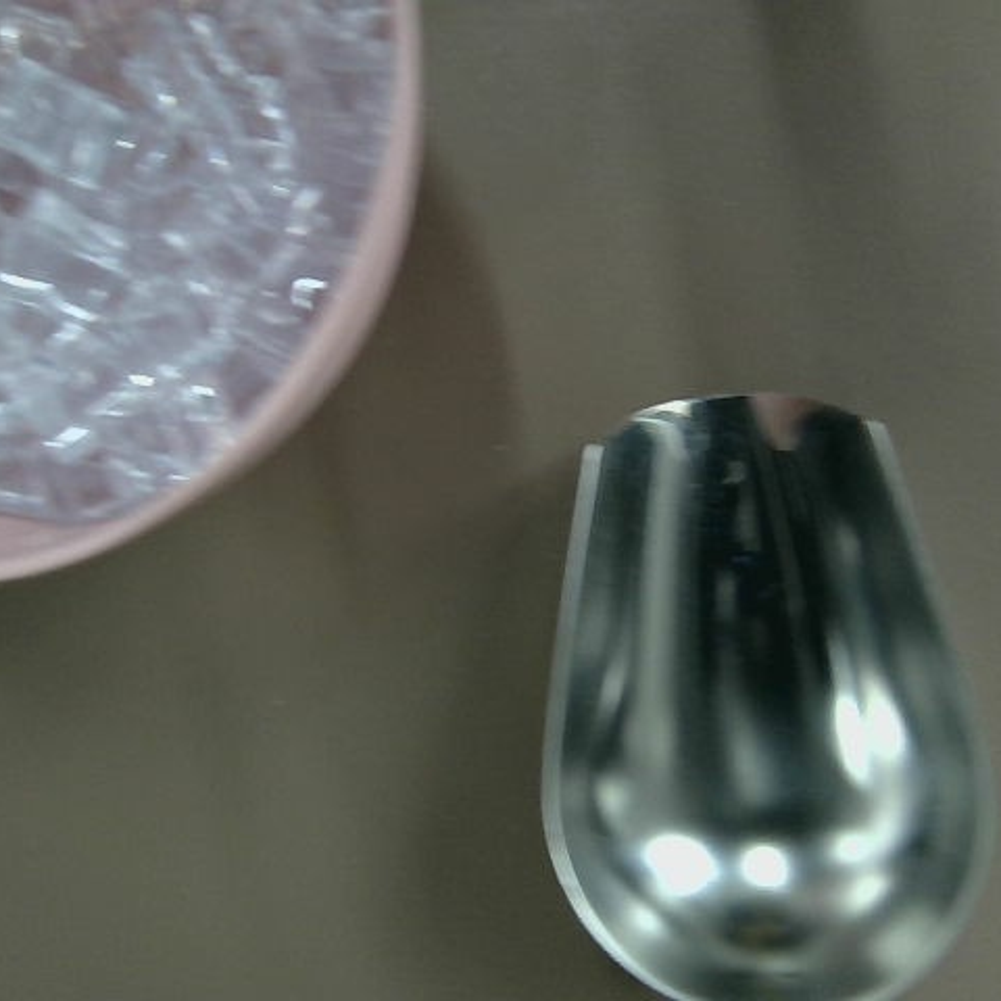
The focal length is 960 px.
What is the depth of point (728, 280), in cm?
26.4
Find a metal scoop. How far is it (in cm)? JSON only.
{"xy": [770, 812], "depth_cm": 23.0}
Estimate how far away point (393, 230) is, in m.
0.20
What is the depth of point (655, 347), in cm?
26.7
